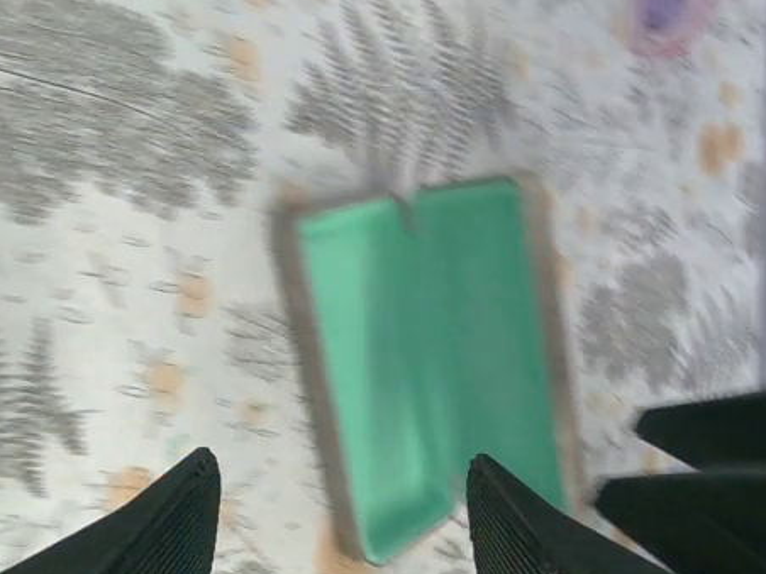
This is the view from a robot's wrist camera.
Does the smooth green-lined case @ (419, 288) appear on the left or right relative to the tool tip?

right

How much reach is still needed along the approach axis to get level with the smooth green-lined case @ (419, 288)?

18.2 centimetres

